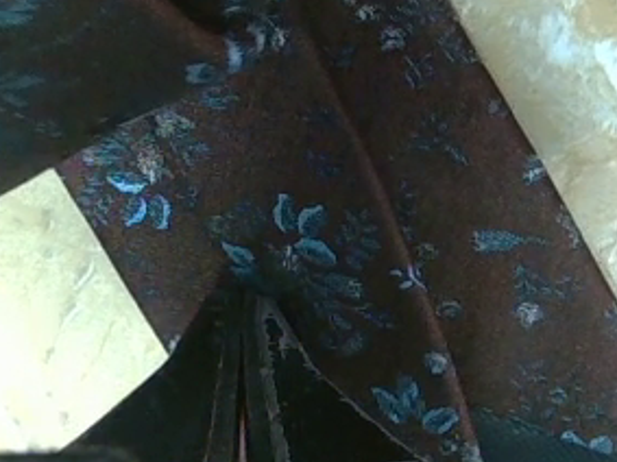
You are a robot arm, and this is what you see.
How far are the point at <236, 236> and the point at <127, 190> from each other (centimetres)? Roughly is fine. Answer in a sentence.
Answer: The vector from the point at <236, 236> to the point at <127, 190> has a length of 2 centimetres.
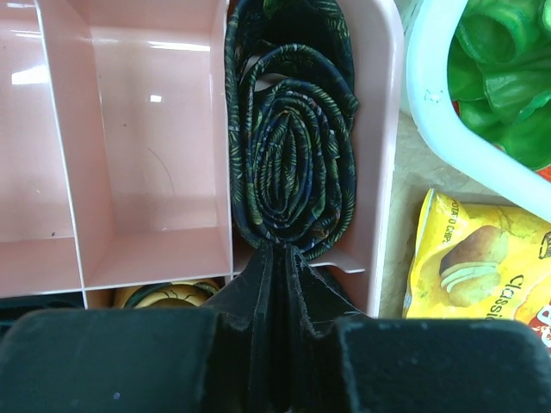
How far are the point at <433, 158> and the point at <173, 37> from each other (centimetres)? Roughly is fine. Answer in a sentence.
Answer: The vector from the point at <433, 158> to the point at <173, 37> has a length of 18 centimetres.
